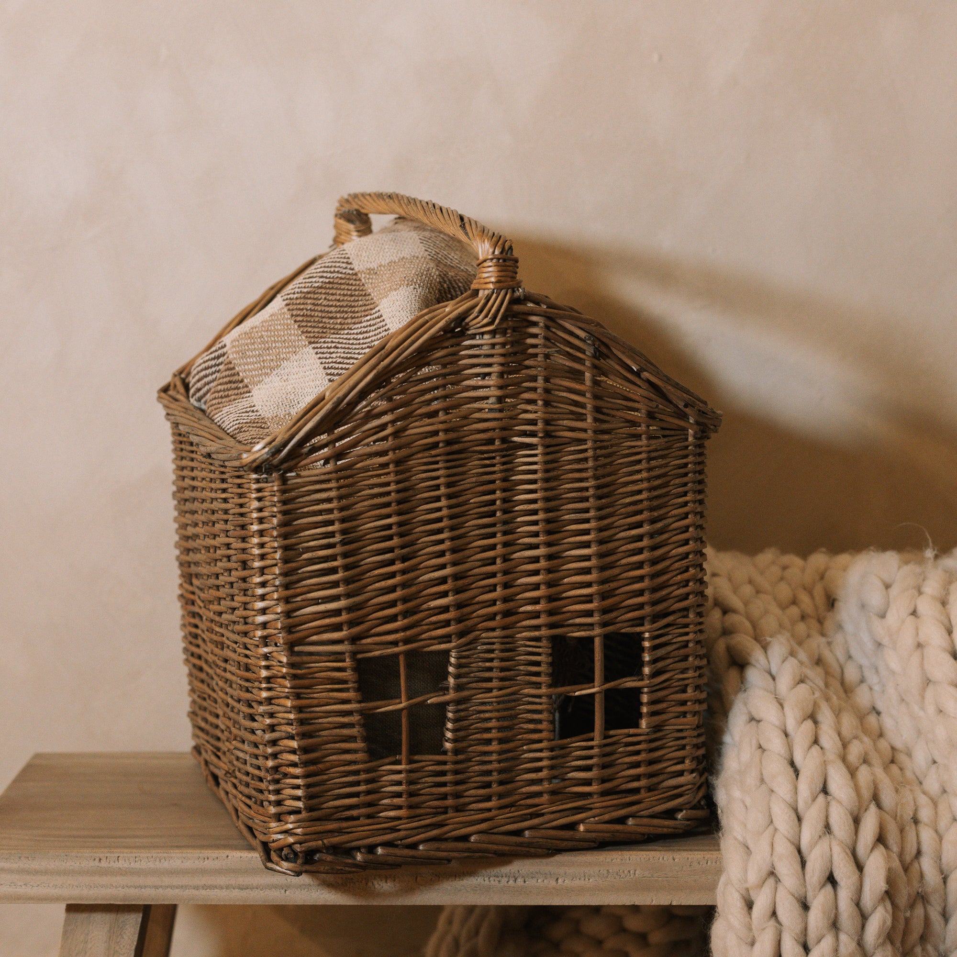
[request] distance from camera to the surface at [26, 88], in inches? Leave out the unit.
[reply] 42
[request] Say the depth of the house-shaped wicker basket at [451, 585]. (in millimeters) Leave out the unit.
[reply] 782
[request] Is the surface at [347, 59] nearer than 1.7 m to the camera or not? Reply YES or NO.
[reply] YES
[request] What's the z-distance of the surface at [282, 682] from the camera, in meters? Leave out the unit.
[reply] 0.78
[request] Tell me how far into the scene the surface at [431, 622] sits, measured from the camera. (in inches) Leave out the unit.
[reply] 31
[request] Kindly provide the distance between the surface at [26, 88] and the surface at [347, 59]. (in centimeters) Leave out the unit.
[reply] 26
